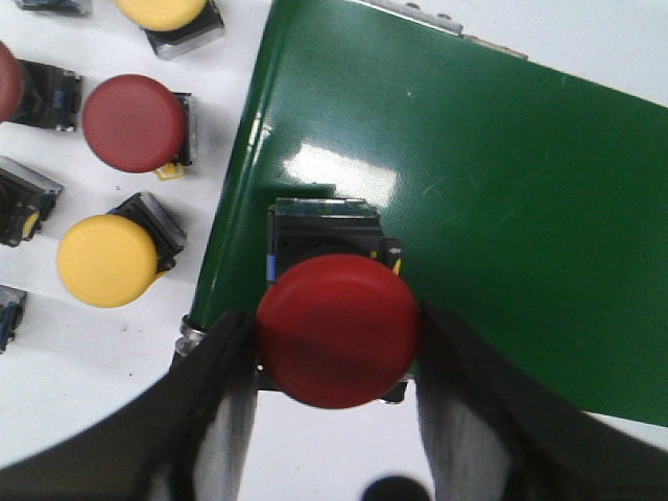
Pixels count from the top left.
Query: Moving a pointer rightward across the image, is the yellow button at 108,256 reached after the red button at 339,317?
Result: no
Query: Would a camera move just long enough to touch the yellow button at 108,256 be too short to touch the red button at 339,317?
Result: no
Query: Once the photo is flipped left to right, which side of the frame holds the yellow button at 108,256, right or left?
Result: right
